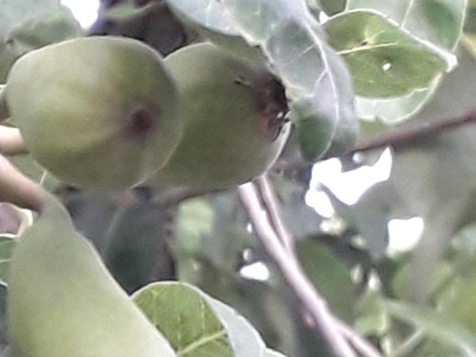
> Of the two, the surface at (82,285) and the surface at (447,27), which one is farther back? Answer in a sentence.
My answer is the surface at (447,27).
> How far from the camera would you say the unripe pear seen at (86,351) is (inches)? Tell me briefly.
Roughly 15.7 inches from the viewpoint.
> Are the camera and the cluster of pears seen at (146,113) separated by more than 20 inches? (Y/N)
N.
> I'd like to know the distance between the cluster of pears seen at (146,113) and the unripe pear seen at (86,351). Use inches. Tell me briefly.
Roughly 1.9 inches in a straight line.
